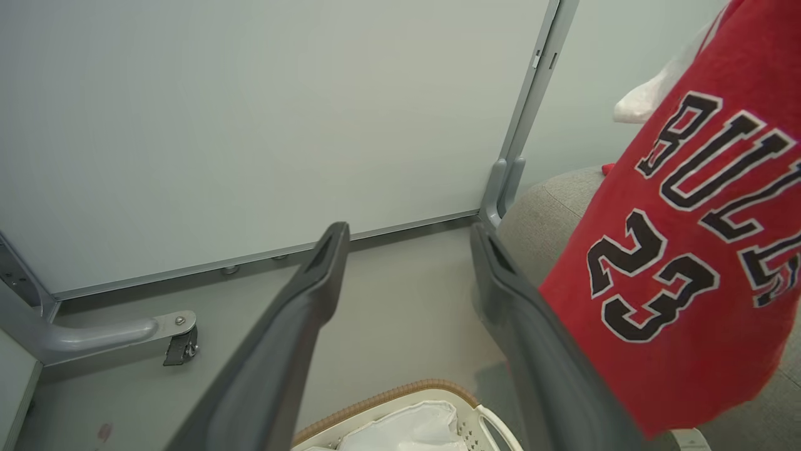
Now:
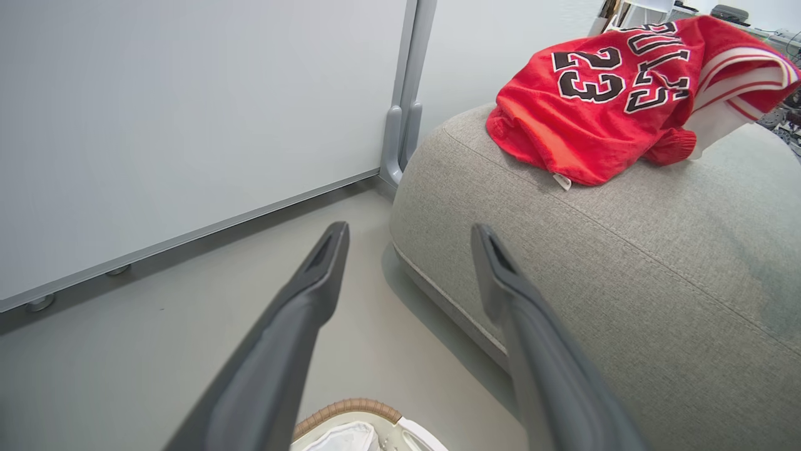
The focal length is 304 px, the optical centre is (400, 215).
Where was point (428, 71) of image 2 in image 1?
[535, 131]
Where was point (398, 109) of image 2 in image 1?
[503, 162]
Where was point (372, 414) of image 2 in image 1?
[457, 396]
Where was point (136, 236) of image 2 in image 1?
[298, 235]
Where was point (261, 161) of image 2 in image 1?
[389, 194]
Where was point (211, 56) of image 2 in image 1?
[374, 119]
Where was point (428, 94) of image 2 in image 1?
[532, 150]
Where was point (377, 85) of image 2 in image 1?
[488, 141]
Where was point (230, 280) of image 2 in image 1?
[350, 281]
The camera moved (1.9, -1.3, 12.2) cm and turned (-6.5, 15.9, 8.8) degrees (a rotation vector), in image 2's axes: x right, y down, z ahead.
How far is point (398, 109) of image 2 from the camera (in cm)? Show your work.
Match in image 1: (503, 162)
Lens distortion: small
With the camera's turn undone = (503, 162) rotated by (6.5, -15.9, -8.8) degrees = (405, 120)
Parallax in y = 120 - 109 = 11 px
Pixels from centre = 120 - 215 = -95 px
Depth = (focal length · move down - pixels from centre · move ahead) / parallax = (304 · (-1.3) - (-95) · 12.2) / 11 = (-395.2 - (-1159)) / 11 = 763.8 / 11 = 69.4 cm
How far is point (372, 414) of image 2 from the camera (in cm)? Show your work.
Match in image 1: (457, 396)
Lens distortion: small
With the camera's turn undone = (457, 396) rotated by (6.5, -15.9, -8.8) degrees = (394, 345)
Parallax in y = 345 - 414 = -69 px
Pixels from centre = 345 - 215 = 130 px
Depth = (focal length · move down - pixels from centre · move ahead) / parallax = (304 · (-1.3) - 130 · 12.2) / (-69) = (-395.2 - 1586) / (-69) = -1981.2 / (-69) = 28.7 cm
